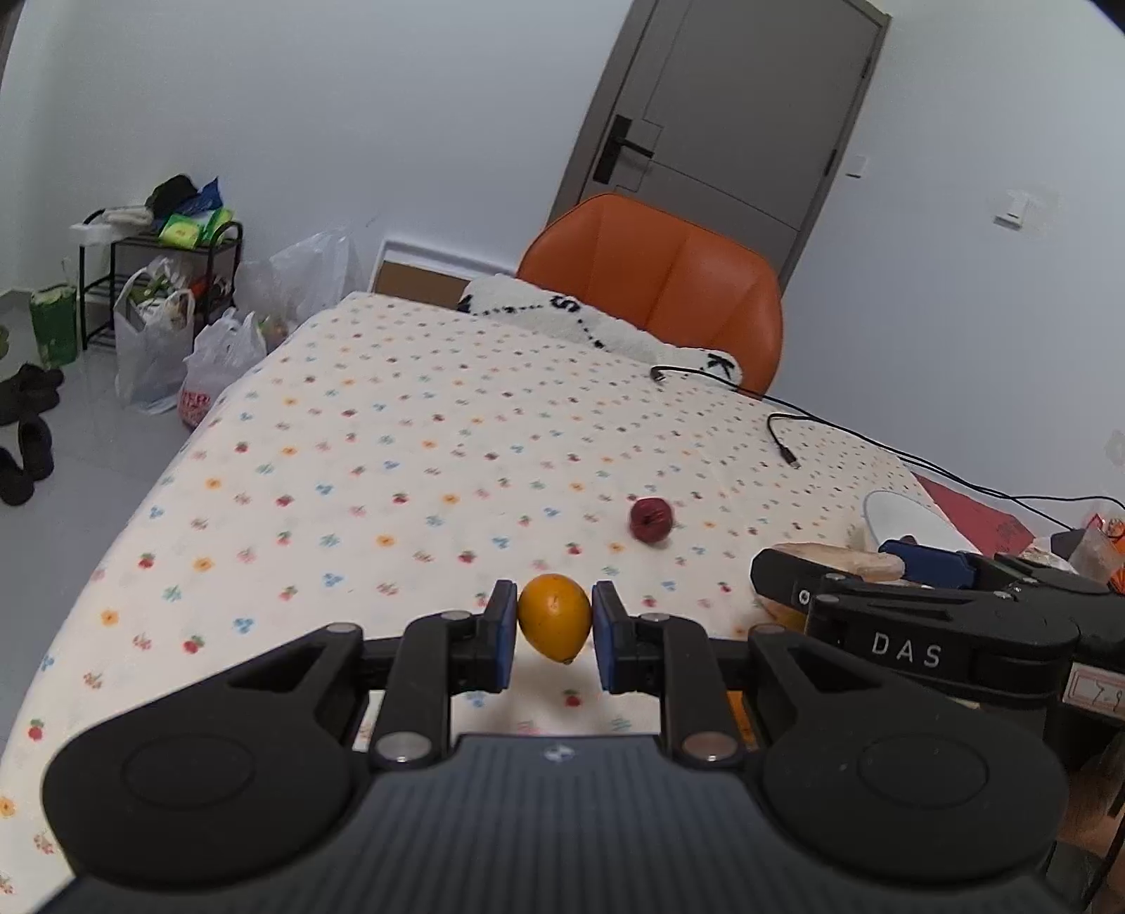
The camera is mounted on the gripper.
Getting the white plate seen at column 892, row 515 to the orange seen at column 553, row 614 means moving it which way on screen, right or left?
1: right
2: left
2
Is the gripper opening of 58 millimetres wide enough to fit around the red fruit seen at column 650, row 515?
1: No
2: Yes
2
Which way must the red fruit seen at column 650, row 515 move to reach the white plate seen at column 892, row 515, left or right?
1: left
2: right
2
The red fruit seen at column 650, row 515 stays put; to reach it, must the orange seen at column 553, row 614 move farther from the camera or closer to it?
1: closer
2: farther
2
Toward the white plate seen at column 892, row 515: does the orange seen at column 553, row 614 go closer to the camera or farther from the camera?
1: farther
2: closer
1
